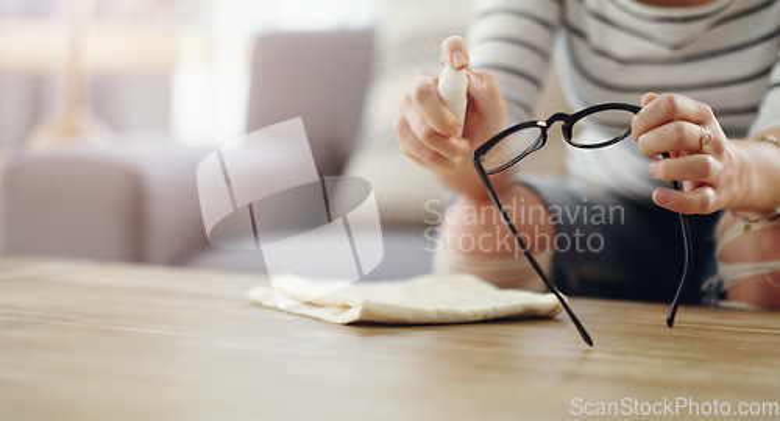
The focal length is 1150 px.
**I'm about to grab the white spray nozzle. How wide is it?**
0.018 m

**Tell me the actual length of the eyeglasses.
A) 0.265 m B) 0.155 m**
B) 0.155 m

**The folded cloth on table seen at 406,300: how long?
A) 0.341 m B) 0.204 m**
B) 0.204 m

